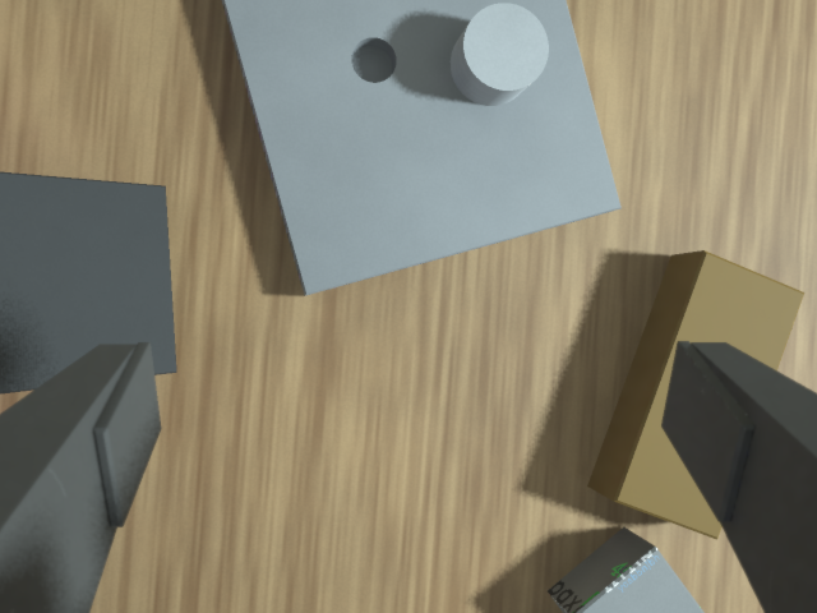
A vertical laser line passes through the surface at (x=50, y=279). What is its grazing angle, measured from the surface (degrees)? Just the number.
48
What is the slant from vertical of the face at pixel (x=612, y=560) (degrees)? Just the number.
0
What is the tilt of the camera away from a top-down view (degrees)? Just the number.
9
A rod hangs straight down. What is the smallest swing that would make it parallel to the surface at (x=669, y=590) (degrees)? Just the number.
90
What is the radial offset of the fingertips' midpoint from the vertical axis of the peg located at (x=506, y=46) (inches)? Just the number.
4
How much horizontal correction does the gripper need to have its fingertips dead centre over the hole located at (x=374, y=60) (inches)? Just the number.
4
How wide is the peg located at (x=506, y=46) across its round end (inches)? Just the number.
1
